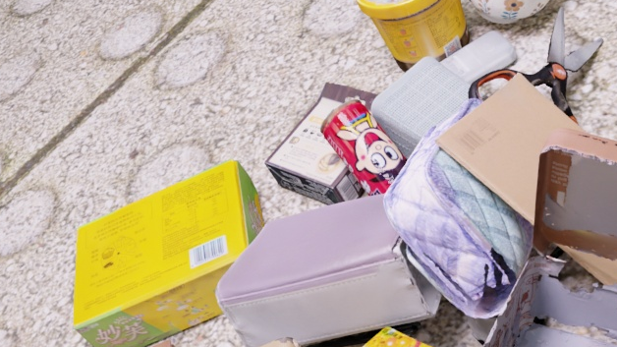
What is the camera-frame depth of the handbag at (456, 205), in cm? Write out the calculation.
Edges: (423, 137), (497, 316)
Real size across the line of sight ≈ 16.9 cm
Apparent size = √((497 - 423)² + (316 - 137)²) = 194 px
Focal length ≈ 900 px
Distance from the camera = focal length · real size / apparent size = 900 · 16.9 / 194 = 78.4 cm
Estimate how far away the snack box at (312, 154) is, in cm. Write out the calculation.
Edges: (329, 82), (329, 205)
Real size across the line of sight ≈ 13.6 cm
Apparent size = 205 - 82 = 123 px
Distance from the camera = focal length · real size / apparent size = 900 · 13.6 / 123 = 99.5 cm
